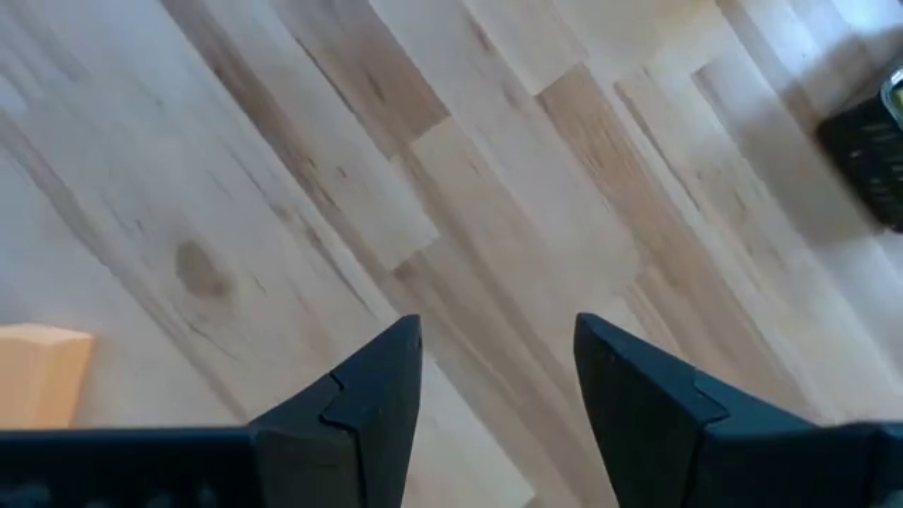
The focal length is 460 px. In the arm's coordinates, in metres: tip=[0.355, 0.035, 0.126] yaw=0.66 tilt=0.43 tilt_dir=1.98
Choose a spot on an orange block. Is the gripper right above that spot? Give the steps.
Orange block: pixel (45, 352)
Where the gripper would land: (451, 305)
Offset right in the image ≈ -0.175 m
Offset up in the image ≈ -0.018 m
Image right, in the arm's axes = (cos(yaw), sin(yaw)) = (cos(0.66), sin(0.66)) = (0.790, 0.613)
Image up, in the arm's axes = (-sin(yaw), cos(yaw)) = (-0.613, 0.790)
Move = offset right × image right + offset up × image up = -0.175 × (0.790, 0.613) + (-0.018) × (-0.613, 0.790) = (-0.127, -0.121) m
Goal = tip + move = (0.355, 0.035) + (-0.127, -0.121) = (0.228, -0.086) m
Length of the move = √((-0.127)² + (-0.121)²) = 0.175 m
Lined up (within 0.02 m)? 0.175 ≥ 0.02, so no
